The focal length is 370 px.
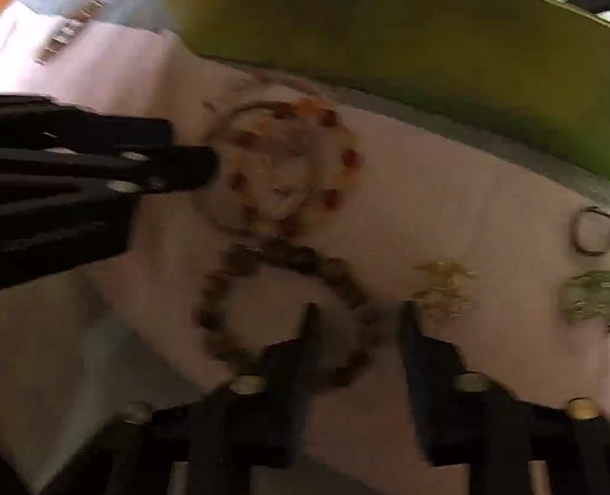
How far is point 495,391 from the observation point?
0.07 meters

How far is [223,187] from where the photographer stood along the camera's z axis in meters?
0.16

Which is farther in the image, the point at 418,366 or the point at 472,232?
the point at 472,232

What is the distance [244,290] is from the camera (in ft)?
0.47

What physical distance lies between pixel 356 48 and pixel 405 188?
0.196 feet

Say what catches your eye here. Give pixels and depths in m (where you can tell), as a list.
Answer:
- dark ring (595,232)
- brown bead bracelet (243,309)
- gold clip (443,284): 0.126 m

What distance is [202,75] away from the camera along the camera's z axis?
7.34 inches

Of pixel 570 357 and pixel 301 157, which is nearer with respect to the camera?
pixel 570 357

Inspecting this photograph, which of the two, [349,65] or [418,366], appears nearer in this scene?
[418,366]

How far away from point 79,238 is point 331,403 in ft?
0.32

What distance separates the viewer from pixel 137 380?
0.468ft

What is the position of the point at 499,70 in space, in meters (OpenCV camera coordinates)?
(0.065, -0.060, 0.104)

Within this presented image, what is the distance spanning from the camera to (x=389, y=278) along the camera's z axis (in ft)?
0.43

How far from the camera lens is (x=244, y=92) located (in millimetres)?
175

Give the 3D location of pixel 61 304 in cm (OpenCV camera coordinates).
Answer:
(-12.8, 3.1, 16.3)

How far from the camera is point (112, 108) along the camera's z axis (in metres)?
0.20

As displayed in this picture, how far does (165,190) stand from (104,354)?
3.24 inches

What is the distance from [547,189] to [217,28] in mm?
170
